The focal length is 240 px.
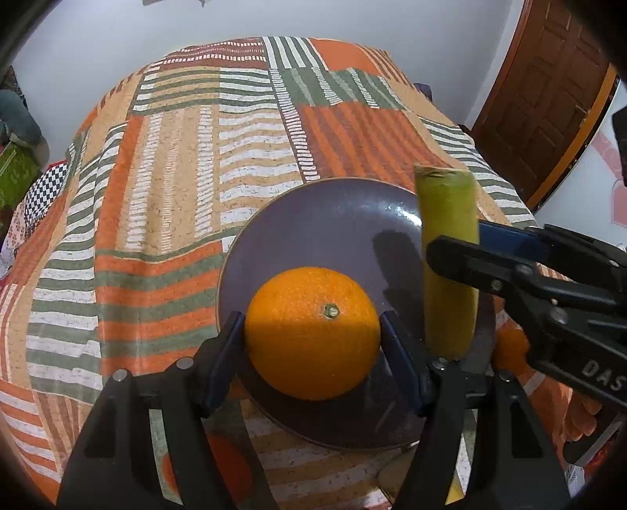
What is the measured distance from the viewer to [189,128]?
218 millimetres

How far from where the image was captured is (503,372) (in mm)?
59

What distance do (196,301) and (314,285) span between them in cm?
9.1

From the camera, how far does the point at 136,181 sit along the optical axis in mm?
174

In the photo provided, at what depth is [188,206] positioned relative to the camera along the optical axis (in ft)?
0.612

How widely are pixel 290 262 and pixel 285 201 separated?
1.86 inches

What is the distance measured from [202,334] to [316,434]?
9.2 centimetres

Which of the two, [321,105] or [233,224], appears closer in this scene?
[233,224]

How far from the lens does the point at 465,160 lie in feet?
0.903

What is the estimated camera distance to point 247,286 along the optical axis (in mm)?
144

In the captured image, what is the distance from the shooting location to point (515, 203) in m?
0.257

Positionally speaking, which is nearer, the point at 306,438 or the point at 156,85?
the point at 306,438

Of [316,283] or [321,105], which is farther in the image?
[321,105]

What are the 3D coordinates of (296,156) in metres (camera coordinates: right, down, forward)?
(-0.017, -0.095, 0.222)

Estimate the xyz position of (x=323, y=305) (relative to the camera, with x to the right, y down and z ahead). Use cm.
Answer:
(0.4, 2.1, 9.7)

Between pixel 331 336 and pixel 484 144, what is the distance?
2232 millimetres

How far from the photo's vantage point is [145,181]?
17.9 centimetres
